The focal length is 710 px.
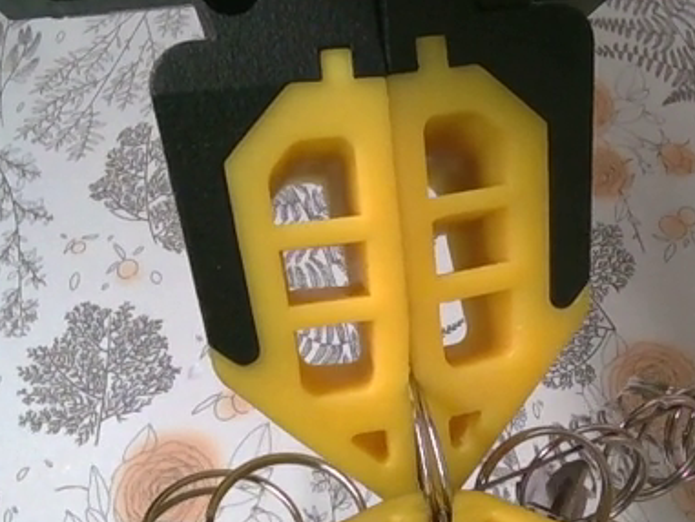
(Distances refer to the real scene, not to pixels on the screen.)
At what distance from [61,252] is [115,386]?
2.77 inches

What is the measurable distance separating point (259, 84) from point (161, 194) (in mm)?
269

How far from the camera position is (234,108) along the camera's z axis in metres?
0.082

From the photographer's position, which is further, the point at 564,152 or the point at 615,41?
the point at 615,41

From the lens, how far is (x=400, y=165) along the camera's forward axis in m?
0.087

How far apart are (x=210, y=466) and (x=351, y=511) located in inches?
2.24

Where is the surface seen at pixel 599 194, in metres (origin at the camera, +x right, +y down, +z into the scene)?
(0.117, -0.031, 0.320)

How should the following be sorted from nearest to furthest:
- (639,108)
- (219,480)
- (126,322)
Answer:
1. (219,480)
2. (126,322)
3. (639,108)

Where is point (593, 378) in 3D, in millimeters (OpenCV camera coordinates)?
(100, 48, 280)

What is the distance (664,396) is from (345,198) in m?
0.228

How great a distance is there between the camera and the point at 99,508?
0.276 meters

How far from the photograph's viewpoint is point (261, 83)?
0.081 m

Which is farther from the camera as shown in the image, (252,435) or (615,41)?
(615,41)

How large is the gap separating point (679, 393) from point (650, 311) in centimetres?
3.7

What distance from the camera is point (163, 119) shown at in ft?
0.268

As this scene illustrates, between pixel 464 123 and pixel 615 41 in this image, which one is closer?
pixel 464 123

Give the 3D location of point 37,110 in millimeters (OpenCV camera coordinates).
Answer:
(-152, -74, 369)

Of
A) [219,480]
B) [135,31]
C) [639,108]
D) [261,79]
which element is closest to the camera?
[261,79]

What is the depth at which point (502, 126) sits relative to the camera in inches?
3.40

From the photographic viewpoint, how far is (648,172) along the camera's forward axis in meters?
0.323

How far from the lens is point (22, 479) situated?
28.4 cm

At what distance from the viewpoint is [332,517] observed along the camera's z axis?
0.873ft

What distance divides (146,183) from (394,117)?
27.7 centimetres
